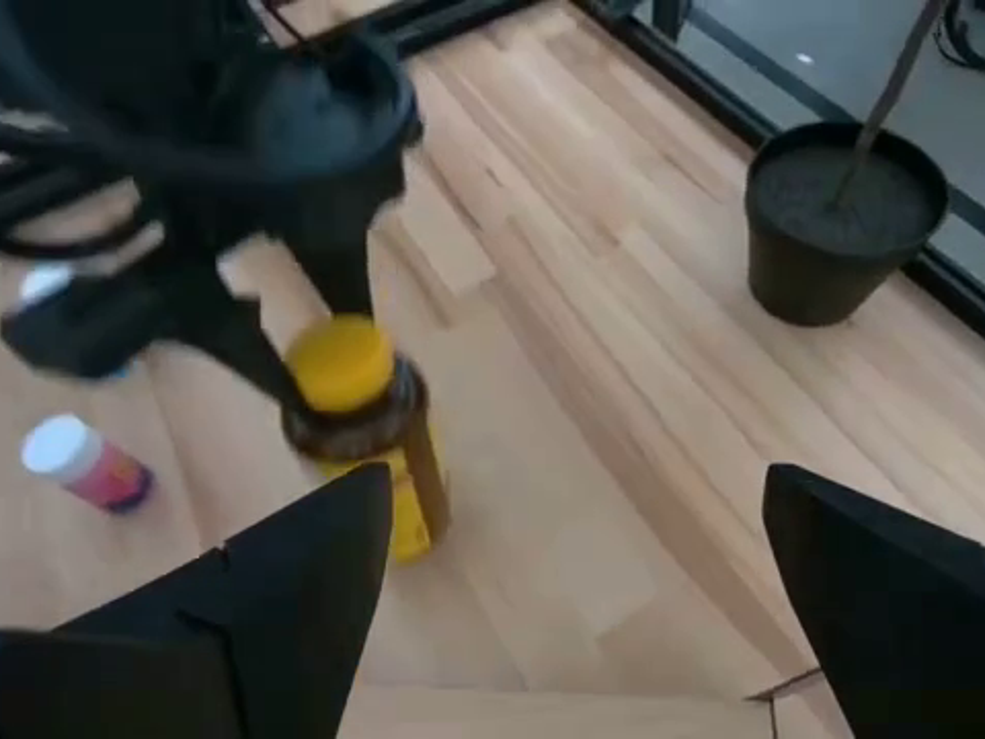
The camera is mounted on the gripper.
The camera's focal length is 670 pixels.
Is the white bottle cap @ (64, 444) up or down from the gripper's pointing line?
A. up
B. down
B. down
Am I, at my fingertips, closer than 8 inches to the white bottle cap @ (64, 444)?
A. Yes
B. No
B. No
